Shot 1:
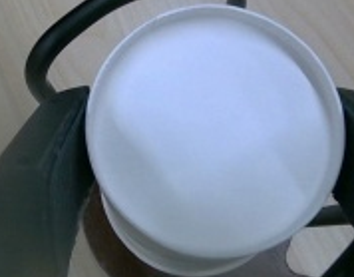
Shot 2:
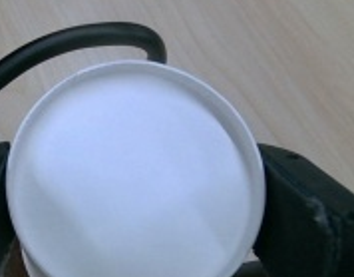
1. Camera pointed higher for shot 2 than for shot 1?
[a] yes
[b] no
[a]
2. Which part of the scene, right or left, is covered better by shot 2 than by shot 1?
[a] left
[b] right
[b]
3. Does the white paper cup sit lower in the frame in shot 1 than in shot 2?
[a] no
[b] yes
[a]
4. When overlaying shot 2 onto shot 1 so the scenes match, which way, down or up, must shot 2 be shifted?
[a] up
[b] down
[a]
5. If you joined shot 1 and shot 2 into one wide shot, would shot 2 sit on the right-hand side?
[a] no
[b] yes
[b]
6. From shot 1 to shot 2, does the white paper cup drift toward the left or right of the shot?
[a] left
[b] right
[a]
